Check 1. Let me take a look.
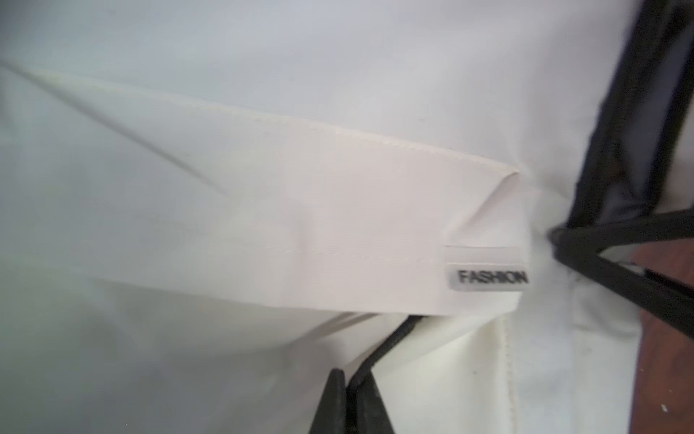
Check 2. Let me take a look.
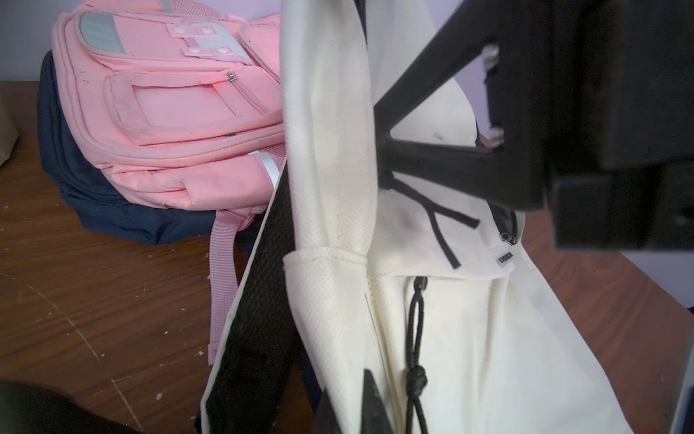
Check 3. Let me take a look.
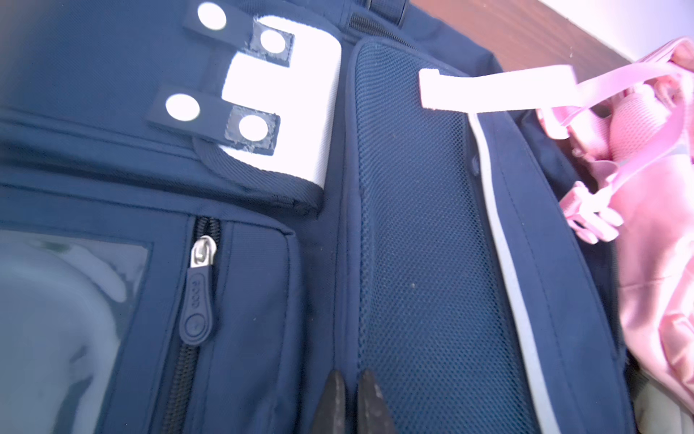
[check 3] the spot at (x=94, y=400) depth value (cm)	8.7
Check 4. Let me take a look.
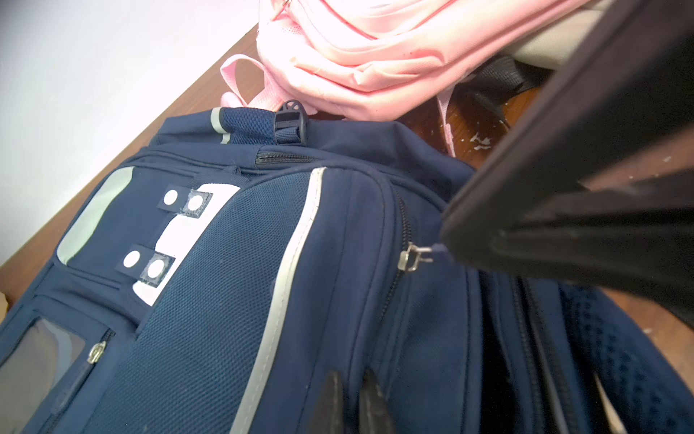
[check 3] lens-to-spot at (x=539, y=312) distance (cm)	11.6
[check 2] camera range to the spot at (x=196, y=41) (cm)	28.7
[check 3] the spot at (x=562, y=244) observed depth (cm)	14.1
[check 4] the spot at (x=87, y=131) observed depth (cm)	35.9
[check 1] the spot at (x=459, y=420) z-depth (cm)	9.4
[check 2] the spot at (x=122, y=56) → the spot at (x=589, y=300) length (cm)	62.2
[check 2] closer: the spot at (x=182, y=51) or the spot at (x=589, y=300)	spot at (x=182, y=51)
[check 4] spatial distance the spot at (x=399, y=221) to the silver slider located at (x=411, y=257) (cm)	1.6
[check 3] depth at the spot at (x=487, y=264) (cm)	11.7
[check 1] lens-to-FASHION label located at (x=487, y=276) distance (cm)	9.6
